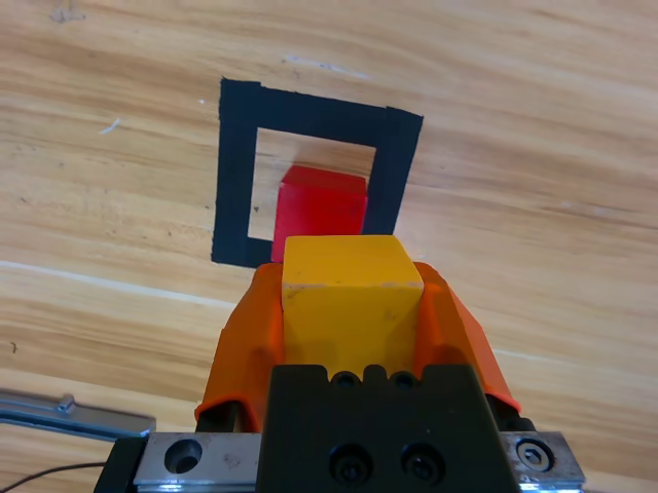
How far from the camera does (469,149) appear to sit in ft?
0.677

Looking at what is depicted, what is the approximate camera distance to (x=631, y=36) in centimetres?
18.1

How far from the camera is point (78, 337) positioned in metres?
0.274

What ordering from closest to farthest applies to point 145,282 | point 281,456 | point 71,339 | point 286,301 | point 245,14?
point 281,456
point 286,301
point 245,14
point 145,282
point 71,339

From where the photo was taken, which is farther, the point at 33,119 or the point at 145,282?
the point at 145,282

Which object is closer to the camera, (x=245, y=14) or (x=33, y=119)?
(x=245, y=14)

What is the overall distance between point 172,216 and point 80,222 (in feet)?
0.188

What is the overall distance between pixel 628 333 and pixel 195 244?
0.270 meters

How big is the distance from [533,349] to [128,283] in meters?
0.261

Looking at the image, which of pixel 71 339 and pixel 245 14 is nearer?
pixel 245 14

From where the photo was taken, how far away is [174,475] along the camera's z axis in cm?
7.5

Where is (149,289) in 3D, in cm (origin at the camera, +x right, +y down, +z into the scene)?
(-11.3, 2.2, 25.4)

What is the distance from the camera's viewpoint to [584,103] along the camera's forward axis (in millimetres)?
194

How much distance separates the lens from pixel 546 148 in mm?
204

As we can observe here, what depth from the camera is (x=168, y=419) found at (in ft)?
0.991

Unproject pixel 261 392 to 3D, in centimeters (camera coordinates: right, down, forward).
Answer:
(-1.6, 3.2, 9.4)

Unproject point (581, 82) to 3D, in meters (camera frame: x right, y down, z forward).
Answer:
(0.120, -0.082, 0.190)

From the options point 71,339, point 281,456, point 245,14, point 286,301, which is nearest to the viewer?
point 281,456

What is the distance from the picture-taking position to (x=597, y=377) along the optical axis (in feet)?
0.859

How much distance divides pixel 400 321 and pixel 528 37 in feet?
0.495

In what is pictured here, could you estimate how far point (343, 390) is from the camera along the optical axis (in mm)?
77

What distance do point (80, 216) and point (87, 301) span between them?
0.060 m

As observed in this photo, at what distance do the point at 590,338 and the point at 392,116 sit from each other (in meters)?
0.186
